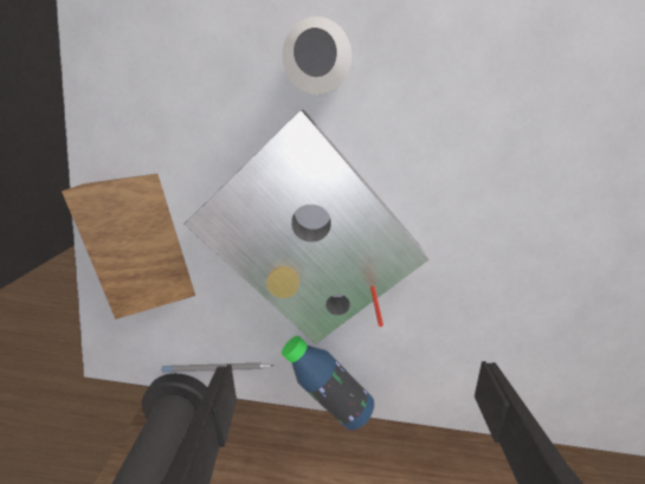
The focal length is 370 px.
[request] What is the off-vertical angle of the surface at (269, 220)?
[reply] Roughly 90°.
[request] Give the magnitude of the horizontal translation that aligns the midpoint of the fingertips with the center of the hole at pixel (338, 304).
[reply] Roughly 12 cm.
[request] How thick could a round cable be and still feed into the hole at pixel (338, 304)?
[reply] Roughly 3 cm.
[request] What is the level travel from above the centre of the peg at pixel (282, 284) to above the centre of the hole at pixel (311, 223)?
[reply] Roughly 7 cm.
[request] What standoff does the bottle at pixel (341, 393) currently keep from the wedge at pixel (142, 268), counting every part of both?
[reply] Roughly 12 cm.
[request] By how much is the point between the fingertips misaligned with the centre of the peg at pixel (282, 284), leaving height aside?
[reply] Roughly 11 cm.
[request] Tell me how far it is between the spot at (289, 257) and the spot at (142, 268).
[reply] Roughly 17 cm.
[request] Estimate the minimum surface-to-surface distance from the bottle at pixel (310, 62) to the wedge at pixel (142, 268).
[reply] Roughly 18 cm.
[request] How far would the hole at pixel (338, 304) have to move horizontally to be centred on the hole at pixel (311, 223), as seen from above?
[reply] Roughly 10 cm.
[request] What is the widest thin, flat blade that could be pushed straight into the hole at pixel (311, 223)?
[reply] Roughly 4 cm.
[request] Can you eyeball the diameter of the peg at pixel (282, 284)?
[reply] Roughly 3 cm.
